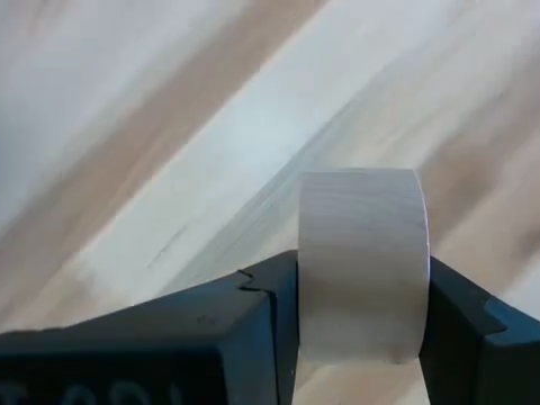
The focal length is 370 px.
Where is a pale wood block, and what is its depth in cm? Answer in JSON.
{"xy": [361, 264], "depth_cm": 8.5}
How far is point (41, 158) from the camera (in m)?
0.180
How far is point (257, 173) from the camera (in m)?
0.184
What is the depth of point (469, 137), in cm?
18.6
